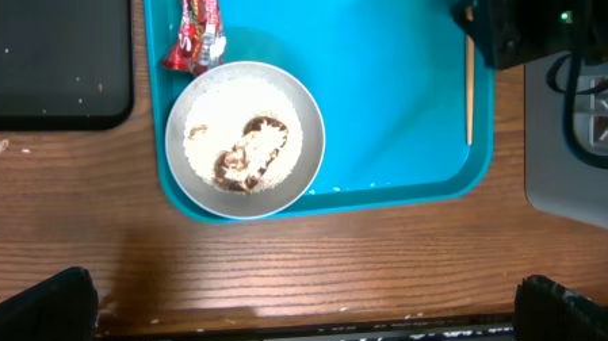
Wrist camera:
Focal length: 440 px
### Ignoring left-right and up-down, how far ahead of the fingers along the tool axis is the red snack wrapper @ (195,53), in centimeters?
I'd say 25.1cm.

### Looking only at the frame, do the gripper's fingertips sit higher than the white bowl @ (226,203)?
No.

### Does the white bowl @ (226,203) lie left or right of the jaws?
I'd say left.

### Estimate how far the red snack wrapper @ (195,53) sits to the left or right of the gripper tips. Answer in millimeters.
I'd say 83mm left.

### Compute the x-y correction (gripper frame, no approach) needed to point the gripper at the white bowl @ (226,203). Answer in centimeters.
Shift 6.3cm left and 12.7cm down.

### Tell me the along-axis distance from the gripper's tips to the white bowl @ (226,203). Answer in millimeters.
Around 217mm forward.

